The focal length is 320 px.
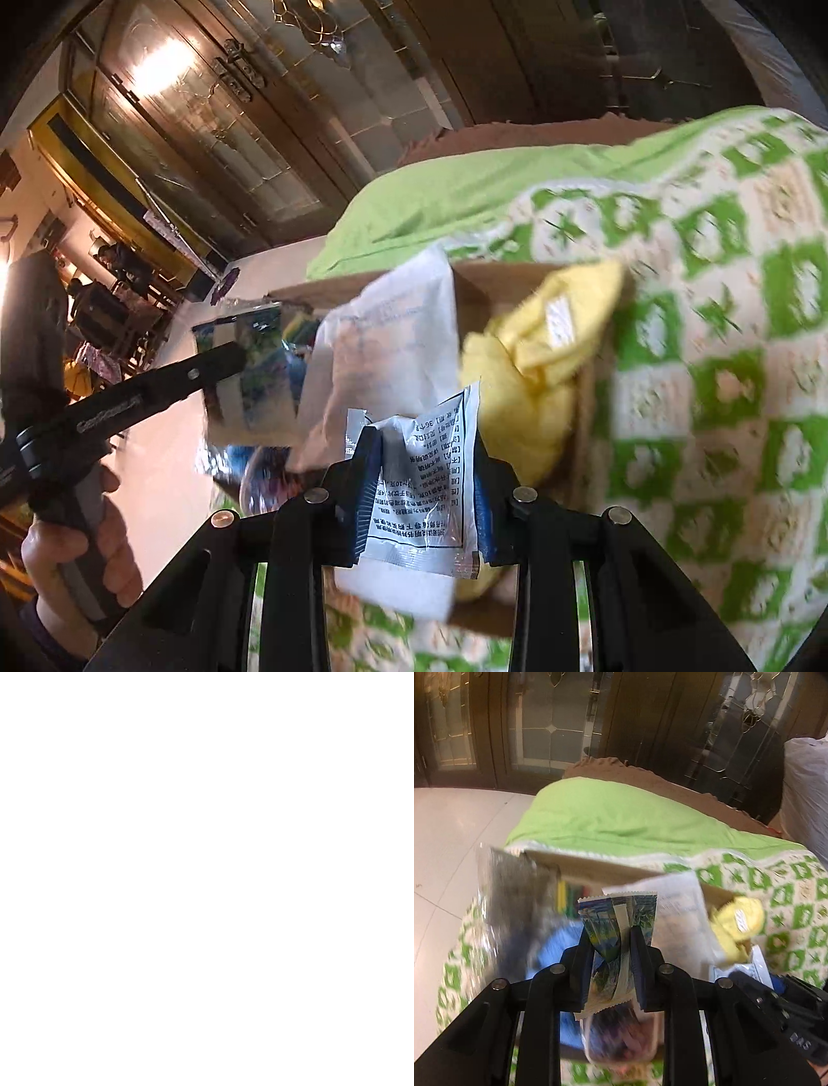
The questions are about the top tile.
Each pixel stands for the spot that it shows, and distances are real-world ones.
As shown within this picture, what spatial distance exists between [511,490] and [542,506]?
12mm

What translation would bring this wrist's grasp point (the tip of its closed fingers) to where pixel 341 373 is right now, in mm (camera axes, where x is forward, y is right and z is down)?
(47, -45, -26)

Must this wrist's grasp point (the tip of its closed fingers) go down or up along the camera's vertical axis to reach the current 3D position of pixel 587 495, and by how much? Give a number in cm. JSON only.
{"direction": "down", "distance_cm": 3.7}

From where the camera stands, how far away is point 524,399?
0.134m

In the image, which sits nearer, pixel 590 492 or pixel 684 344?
pixel 684 344

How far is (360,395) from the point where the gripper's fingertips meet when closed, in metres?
0.052

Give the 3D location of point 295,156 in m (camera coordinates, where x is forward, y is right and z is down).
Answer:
(1.089, -0.522, -0.836)

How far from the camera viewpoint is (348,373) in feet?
0.573

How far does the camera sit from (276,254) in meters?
1.686

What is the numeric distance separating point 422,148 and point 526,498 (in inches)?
20.27

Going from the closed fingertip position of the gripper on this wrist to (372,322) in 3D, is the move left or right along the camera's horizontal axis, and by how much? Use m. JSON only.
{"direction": "left", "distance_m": 0.028}

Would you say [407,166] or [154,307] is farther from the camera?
[154,307]

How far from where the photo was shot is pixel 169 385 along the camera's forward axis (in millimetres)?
136

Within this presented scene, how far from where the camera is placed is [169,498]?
1193 mm

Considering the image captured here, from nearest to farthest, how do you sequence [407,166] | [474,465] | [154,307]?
1. [474,465]
2. [407,166]
3. [154,307]

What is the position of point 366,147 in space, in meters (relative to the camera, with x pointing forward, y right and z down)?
(0.980, -0.195, -0.758)

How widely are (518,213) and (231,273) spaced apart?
2.382 metres

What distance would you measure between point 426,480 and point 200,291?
272.3 cm

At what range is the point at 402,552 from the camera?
9.9 centimetres

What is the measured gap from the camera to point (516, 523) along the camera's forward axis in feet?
0.231

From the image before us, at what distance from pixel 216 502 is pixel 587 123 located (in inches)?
24.65

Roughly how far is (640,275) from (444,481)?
0.447 feet

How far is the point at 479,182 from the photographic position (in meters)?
0.237

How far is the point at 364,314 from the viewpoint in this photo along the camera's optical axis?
189mm

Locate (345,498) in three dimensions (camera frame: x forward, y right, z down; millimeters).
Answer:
(77, -20, 38)

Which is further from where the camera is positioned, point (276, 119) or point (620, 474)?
point (276, 119)

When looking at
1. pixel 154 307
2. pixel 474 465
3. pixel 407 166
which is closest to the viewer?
pixel 474 465
